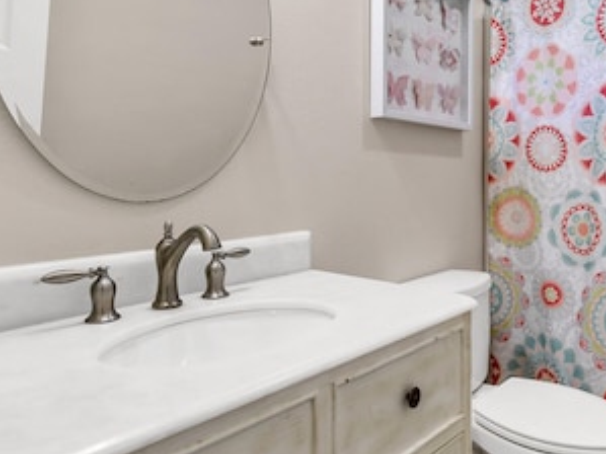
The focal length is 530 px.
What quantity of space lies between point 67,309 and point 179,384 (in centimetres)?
46

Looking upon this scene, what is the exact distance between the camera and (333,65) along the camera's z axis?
144 cm

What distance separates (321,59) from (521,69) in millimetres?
873

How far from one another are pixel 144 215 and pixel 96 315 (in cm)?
23

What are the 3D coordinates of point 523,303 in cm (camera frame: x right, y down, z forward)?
(82, 28, 184)

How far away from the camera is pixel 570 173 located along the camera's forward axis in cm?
169

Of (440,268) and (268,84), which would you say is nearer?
(268,84)

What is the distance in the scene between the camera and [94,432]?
0.55 metres

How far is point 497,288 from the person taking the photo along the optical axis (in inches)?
75.6

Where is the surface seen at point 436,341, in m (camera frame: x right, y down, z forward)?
(0.23, 0.20, 0.88)

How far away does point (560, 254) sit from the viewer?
1.72m

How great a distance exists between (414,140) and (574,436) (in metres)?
0.98

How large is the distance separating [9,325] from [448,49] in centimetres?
144

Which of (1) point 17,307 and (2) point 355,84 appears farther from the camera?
(2) point 355,84

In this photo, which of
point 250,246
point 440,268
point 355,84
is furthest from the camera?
point 440,268

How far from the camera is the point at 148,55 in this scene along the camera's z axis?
3.78 feet

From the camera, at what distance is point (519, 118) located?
184 cm

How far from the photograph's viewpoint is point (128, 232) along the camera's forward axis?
3.71ft

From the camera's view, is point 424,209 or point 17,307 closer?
point 17,307

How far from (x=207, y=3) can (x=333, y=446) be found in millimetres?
937

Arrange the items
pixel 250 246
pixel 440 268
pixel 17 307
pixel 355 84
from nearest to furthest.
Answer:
pixel 17 307
pixel 250 246
pixel 355 84
pixel 440 268

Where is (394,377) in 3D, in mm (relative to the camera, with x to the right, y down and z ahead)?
(144, 232, 802)

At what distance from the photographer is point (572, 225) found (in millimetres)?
1686
